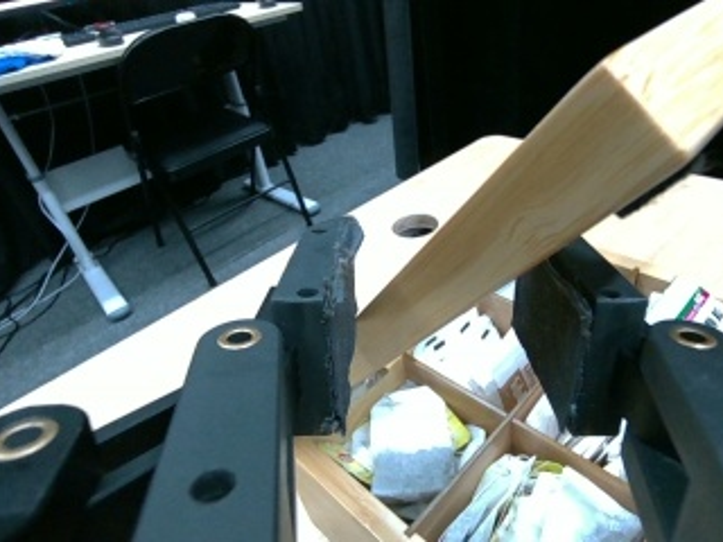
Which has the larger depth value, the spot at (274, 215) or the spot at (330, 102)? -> the spot at (330, 102)
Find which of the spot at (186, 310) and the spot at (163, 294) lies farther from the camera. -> the spot at (163, 294)
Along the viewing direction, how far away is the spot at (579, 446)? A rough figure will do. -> about 21 cm
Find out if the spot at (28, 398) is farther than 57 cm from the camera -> no
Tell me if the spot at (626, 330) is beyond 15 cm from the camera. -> no
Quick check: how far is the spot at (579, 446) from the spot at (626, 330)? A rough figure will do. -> about 16 cm
